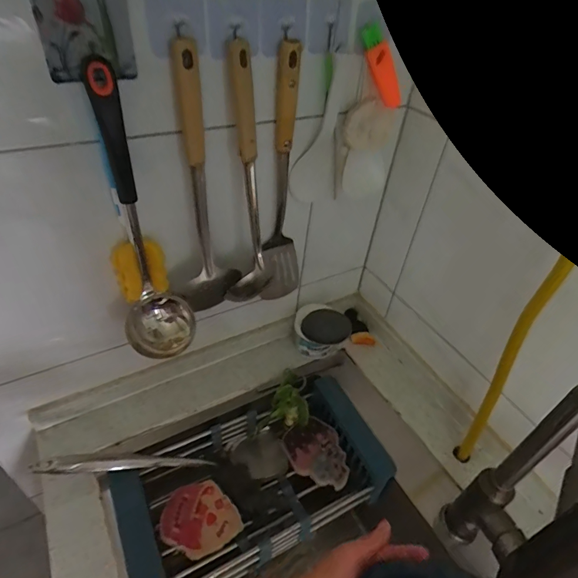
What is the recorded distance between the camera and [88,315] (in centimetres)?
53.7

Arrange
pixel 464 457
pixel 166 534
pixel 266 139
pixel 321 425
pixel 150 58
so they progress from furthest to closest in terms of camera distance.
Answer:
pixel 321 425, pixel 464 457, pixel 166 534, pixel 266 139, pixel 150 58

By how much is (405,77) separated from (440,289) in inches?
12.98

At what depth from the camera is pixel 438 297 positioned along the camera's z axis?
0.675 metres

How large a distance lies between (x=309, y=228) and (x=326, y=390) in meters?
0.286

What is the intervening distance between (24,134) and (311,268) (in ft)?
1.501

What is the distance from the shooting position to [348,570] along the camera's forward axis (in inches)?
14.36

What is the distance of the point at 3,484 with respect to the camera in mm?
1374

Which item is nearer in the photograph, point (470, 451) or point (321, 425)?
point (470, 451)

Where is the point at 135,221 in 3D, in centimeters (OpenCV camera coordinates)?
(-17.5, -7.7, 45.5)

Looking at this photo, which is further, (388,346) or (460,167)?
(388,346)

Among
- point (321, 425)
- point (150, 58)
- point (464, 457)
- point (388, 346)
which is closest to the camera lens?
point (150, 58)

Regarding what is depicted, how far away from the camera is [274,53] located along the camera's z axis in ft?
1.431

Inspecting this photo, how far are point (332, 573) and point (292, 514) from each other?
0.266 m

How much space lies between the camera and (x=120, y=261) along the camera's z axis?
48.1 centimetres

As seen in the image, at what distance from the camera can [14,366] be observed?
0.521 metres

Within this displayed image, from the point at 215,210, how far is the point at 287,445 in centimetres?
41.4

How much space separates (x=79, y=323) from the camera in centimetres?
53.9

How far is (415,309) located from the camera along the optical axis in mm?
708

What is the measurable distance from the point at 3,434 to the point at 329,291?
573mm

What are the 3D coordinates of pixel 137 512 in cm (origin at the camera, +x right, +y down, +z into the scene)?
(-22.5, 33.2, 59.1)

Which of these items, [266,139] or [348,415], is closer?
[266,139]

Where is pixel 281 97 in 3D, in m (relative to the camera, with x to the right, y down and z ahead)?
(-0.009, -0.223, 0.465)
